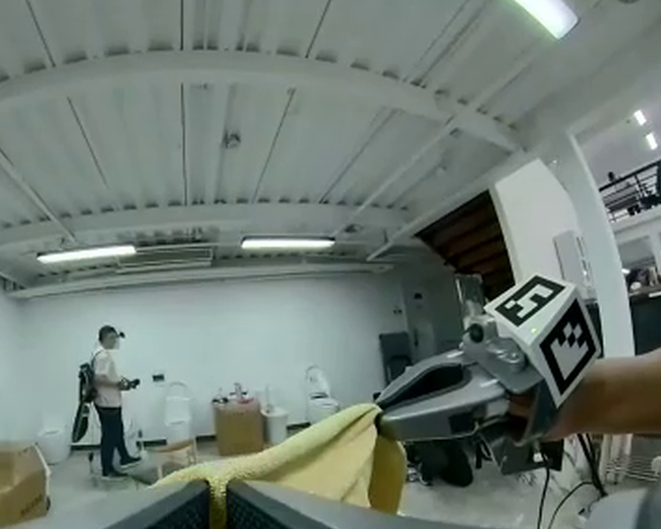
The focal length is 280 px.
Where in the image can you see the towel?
(320,453)

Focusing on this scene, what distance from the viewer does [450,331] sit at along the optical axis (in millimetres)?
4162

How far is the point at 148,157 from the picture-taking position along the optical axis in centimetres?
213.4

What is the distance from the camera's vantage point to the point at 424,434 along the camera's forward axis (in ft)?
0.709

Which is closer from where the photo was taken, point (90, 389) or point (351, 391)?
point (90, 389)

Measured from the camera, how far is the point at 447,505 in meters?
1.908

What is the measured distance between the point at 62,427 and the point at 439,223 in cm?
678.5

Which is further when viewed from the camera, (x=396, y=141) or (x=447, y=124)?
(x=396, y=141)

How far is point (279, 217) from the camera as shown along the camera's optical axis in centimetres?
352.3

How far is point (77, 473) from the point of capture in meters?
1.769

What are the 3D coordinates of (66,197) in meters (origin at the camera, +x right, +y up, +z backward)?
(-2.500, 0.876, -2.068)

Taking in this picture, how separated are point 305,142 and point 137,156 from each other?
1.477 m

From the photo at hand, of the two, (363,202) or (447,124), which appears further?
(363,202)

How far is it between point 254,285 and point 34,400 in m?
4.313

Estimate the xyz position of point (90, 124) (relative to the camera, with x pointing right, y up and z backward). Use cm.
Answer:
(-158.8, 116.6, -155.6)

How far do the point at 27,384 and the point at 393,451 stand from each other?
5.362 m

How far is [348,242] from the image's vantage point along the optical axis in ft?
15.382

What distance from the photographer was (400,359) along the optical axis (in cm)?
560.4
